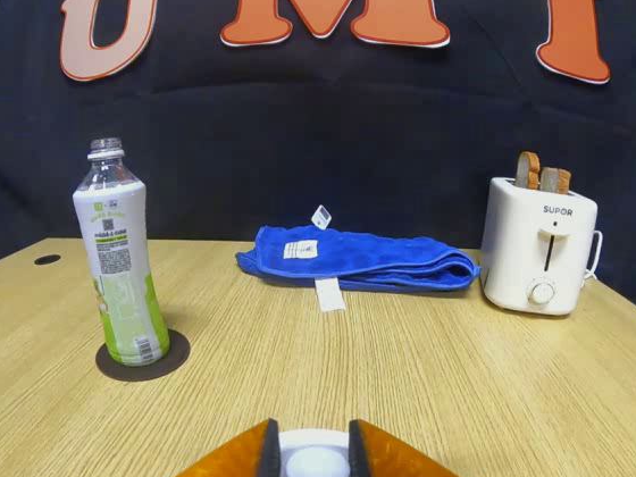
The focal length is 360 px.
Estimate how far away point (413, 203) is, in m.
0.623
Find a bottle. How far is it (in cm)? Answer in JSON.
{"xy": [109, 198], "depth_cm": 23.7}
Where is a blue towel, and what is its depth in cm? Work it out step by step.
Location: (377, 262)
Opposite edges: (253, 249), (478, 273)
Size in pixels = √((478 − 253)² + (273 − 249)²) = 226 px
True size ≈ 32.7 cm
Depth = focal length × true size ÷ size in pixels = 360 × 32.7 ÷ 226 = 52.1 cm
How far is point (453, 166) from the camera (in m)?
0.579
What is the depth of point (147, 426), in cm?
23.2
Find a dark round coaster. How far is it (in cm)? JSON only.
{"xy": [125, 374], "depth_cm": 29.1}
